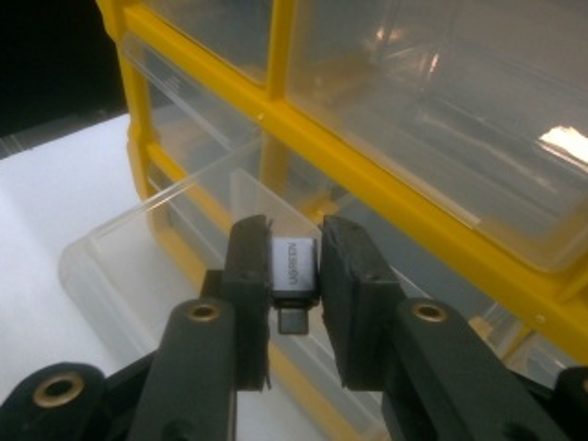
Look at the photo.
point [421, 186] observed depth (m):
0.139
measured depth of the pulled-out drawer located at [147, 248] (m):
0.364
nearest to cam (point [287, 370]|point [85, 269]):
point [85, 269]
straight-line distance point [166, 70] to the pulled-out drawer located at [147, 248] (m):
0.202
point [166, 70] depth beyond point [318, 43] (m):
0.064
